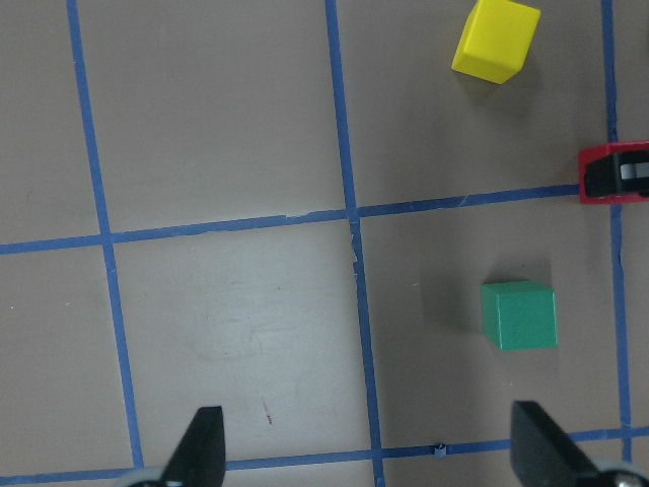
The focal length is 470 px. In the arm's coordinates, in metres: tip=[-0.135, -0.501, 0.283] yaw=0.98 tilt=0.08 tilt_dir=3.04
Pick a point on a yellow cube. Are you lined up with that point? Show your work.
Yellow cube: pixel (501, 25)
Going straight down, the gripper lands at: (353, 290)
Offset right in the image ≈ 0.123 m
Offset up in the image ≈ 0.219 m
Image right, in the arm's axes = (cos(yaw), sin(yaw)) = (cos(0.98), sin(0.98)) = (0.557, 0.830)
Image up, in the arm's axes = (-sin(yaw), cos(yaw)) = (-0.830, 0.557)
Move = offset right × image right + offset up × image up = 0.123 × (0.557, 0.830) + 0.219 × (-0.830, 0.557) = (-0.113, 0.224) m
Goal = tip + move = (-0.135, -0.501) + (-0.113, 0.224) = (-0.248, -0.277) m
Distance to move = √((-0.113)² + 0.224²) = 0.251 m
Lined up (within 0.02 m)? 0.251 ≥ 0.02, so no
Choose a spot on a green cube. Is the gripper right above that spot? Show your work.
Green cube: pixel (519, 309)
Going straight down, the gripper lands at: (353, 290)
Offset right in the image ≈ 0.140 m
Offset up in the image ≈ -0.012 m
Image right, in the arm's axes = (cos(yaw), sin(yaw)) = (cos(0.98), sin(0.98)) = (0.557, 0.830)
Image up, in the arm's axes = (-sin(yaw), cos(yaw)) = (-0.830, 0.557)
Move = offset right × image right + offset up × image up = 0.140 × (0.557, 0.830) + (-0.012) × (-0.830, 0.557) = (0.088, 0.110) m
Goal = tip + move = (-0.135, -0.501) + (0.088, 0.110) = (-0.047, -0.391) m
Distance to move = √(0.088² + 0.110²) = 0.141 m
Lined up (within 0.02 m)? 0.141 ≥ 0.02, so no
